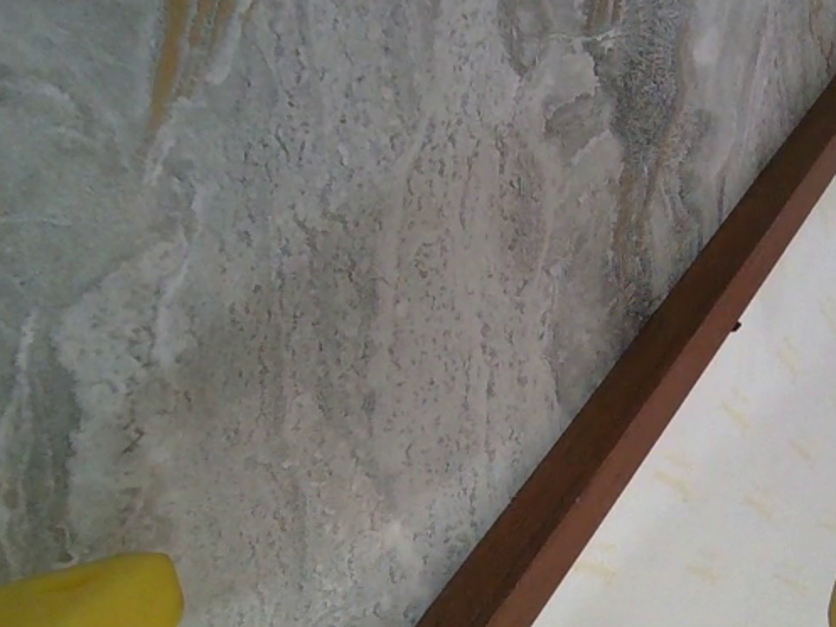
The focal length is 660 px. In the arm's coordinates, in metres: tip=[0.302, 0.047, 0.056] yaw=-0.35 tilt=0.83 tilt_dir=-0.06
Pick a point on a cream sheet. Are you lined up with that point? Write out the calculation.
Cream sheet: pixel (830, 439)
Where the gripper would land if lowered straight down: (329, 492)
Error right in the picture ≈ 0.262 m
Error up in the picture ≈ -0.062 m, after correcting for the viewing angle (in raw pixels, the point is above the landing spot)
Picture right, in the arm's axes = (cos(yaw), sin(yaw)) = (cos(-0.35), sin(-0.35)) = (0.939, -0.343)
Picture up, in the arm's axes = (-sin(yaw), cos(yaw)) = (0.343, 0.939)
Move = error right * picture right + error up * picture up = 0.262 * (0.939, -0.343) + (-0.062) * (0.343, 0.939) = (0.225, -0.148) m
New position = tip + move = (0.302, 0.047) + (0.225, -0.148) = (0.527, -0.101) m
Length of the move = sqrt(0.225^2 + (-0.148)^2) = 0.269 m
Lined up (within 0.02 m)? 0.269 >= 0.02, so no
